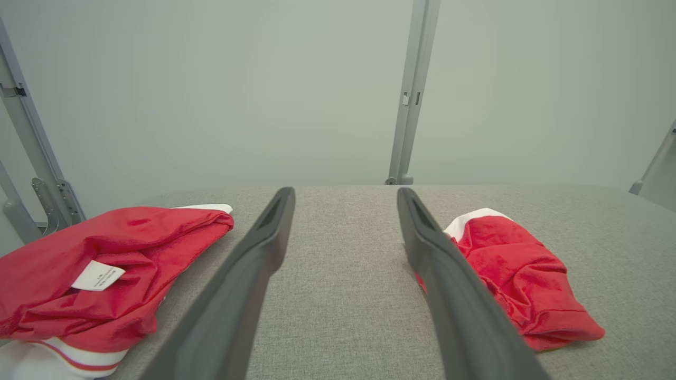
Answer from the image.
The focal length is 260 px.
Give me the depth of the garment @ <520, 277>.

0.245m

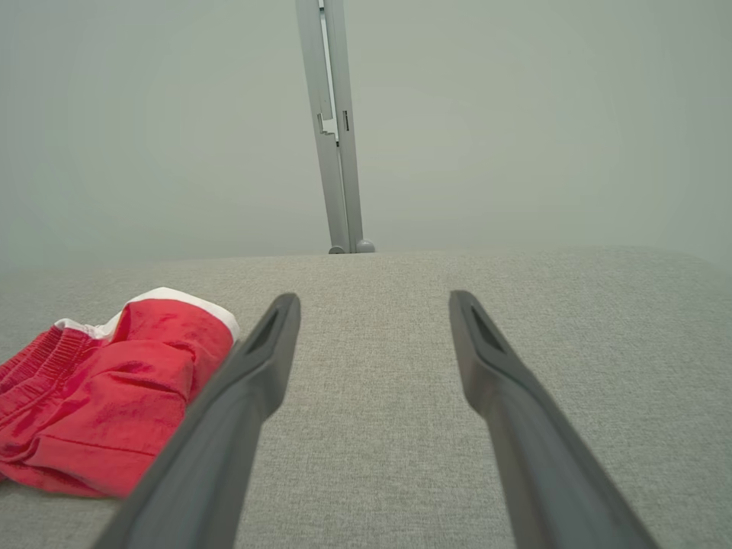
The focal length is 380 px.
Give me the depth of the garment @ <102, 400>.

0.225m

